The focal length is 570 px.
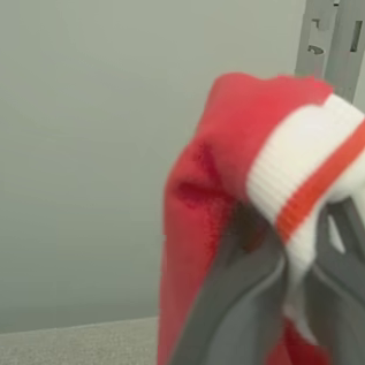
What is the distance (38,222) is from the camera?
63.8 centimetres

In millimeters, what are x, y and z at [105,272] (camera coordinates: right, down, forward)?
(-87, 104, 686)

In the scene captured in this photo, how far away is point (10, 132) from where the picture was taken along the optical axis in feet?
1.898

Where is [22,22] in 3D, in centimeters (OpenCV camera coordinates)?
(-14.0, -14.4, 52.3)

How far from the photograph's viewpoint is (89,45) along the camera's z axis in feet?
1.777

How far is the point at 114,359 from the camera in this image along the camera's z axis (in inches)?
14.50

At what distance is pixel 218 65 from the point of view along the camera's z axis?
56.7 centimetres

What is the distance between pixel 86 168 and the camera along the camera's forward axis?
0.611 meters

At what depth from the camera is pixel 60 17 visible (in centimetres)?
52.5

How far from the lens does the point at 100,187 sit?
0.625 meters

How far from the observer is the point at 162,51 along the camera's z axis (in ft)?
1.813
